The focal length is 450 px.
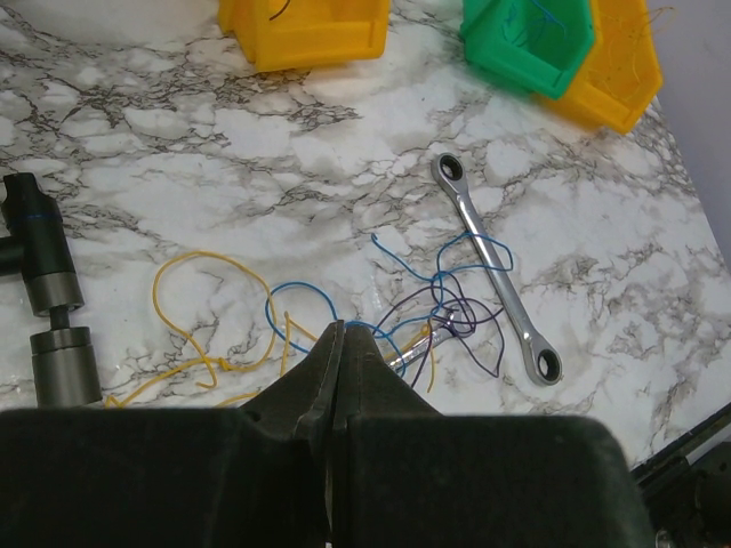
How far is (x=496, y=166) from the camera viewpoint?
459 millimetres

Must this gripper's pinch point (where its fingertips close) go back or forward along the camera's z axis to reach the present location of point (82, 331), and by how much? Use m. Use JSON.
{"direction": "forward", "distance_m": 0.082}

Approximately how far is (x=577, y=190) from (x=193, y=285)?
1.426 ft

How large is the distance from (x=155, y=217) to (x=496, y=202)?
0.309 metres

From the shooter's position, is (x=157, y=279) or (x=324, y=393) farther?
(x=157, y=279)

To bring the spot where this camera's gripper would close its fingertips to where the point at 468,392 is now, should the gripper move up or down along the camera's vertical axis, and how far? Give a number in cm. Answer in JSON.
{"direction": "down", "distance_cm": 7.3}

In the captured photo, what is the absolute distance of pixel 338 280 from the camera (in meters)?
0.337

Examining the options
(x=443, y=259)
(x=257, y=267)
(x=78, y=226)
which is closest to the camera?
(x=78, y=226)

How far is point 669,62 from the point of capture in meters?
0.685

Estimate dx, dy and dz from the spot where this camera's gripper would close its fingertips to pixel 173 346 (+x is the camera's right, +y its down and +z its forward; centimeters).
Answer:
(-11.3, 2.2, 12.2)

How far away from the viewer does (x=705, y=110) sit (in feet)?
2.150

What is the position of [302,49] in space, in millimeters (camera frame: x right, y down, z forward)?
(-50, -174, 336)

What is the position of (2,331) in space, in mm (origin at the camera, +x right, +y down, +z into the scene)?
(-193, 28, 234)

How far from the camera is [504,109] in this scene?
49.1cm

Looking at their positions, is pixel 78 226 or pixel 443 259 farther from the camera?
pixel 443 259

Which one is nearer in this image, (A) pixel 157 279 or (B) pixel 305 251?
(A) pixel 157 279

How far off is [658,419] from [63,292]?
0.547 m

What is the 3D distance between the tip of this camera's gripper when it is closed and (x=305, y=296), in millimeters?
176

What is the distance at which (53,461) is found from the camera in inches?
1.22

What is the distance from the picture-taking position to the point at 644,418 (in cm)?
46.2

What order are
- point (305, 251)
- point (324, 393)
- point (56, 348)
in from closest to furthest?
point (324, 393), point (56, 348), point (305, 251)

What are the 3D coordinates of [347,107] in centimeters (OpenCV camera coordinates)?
(-1.8, -14.9, 38.7)

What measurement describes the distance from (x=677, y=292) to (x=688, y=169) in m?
0.242

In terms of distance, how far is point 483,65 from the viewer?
1.504 feet

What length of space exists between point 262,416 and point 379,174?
13.04 inches

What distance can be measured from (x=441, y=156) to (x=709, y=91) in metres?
0.521

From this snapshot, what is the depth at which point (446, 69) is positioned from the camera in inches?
18.23
